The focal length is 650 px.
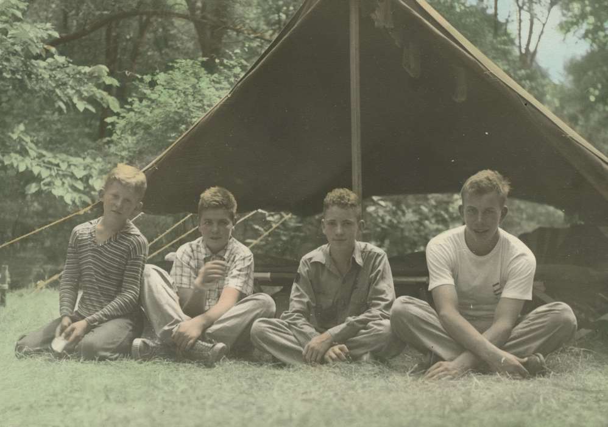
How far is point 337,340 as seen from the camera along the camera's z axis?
118 inches

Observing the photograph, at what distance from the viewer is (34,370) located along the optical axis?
2900 millimetres

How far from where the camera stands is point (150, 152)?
6801 mm

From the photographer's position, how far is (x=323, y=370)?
112 inches

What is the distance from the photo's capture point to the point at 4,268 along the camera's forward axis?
5770 millimetres

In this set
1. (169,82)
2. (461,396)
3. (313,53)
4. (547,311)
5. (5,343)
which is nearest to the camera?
(461,396)

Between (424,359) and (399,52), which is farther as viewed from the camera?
(399,52)

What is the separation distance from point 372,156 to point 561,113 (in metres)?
3.52

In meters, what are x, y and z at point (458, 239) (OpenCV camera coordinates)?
(0.73, 0.12, 3.05)

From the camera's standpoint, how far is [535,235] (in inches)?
225

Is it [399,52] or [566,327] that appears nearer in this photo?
[566,327]

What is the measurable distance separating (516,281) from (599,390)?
551 millimetres

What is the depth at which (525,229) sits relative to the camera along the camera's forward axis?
11.4m

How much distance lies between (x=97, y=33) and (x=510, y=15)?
16.9 feet

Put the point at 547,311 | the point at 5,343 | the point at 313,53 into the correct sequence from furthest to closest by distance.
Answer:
the point at 313,53, the point at 5,343, the point at 547,311

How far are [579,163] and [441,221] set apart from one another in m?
5.39

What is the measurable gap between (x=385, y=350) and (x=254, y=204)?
3.22 meters

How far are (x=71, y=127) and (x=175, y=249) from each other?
73.4 inches

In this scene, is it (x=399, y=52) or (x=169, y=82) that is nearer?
(x=399, y=52)

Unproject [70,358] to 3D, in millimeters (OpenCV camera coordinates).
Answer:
(-1103, 688, 3057)

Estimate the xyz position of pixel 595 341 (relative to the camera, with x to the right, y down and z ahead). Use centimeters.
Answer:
(176, 78, 390)

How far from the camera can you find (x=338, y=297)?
10.7 feet

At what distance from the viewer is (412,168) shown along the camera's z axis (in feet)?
21.1
